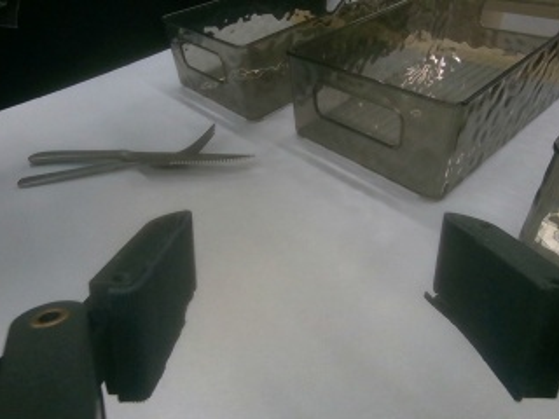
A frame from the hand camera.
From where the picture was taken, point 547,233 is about 0.201 m away.
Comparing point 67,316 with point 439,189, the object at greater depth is point 439,189.
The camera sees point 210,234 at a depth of 0.272 m.
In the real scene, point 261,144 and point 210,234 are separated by 0.116 m, point to point.
